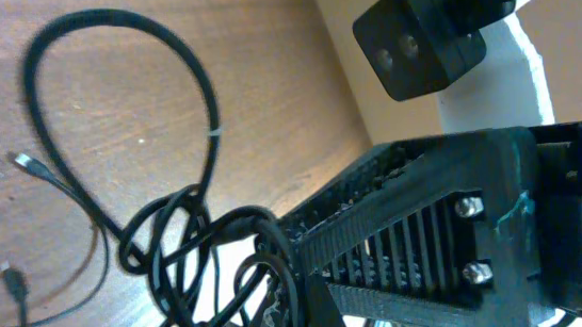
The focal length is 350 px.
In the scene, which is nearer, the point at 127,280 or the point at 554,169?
the point at 554,169

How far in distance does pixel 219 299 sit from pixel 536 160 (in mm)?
373

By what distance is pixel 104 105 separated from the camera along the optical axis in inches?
13.85

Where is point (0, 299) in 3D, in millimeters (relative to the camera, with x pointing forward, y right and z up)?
(251, -206, -97)

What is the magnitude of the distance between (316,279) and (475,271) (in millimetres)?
52

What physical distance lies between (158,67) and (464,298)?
41.0 cm

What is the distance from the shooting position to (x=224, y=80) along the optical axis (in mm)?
509

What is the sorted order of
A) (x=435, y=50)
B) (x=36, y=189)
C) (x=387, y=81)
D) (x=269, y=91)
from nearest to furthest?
(x=435, y=50) → (x=387, y=81) → (x=36, y=189) → (x=269, y=91)

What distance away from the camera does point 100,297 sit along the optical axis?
0.303 meters

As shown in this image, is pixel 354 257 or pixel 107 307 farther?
pixel 107 307

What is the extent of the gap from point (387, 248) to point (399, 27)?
3.28 inches

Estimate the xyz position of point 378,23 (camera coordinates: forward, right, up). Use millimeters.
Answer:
(140, 36, 57)

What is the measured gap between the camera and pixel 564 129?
0.101m

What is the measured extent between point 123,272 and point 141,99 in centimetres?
18.3

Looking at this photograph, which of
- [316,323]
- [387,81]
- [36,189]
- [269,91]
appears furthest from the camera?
[269,91]

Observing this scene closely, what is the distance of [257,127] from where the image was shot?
1.789ft

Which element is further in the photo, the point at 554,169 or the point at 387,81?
the point at 387,81

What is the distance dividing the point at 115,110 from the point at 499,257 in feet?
1.193

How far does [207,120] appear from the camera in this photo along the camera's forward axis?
1.510 ft

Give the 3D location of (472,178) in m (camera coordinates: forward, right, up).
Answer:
(0.100, 0.054, -0.004)

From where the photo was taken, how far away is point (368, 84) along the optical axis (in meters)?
0.884

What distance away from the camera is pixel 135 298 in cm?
32.6

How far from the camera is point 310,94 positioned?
71.9 centimetres
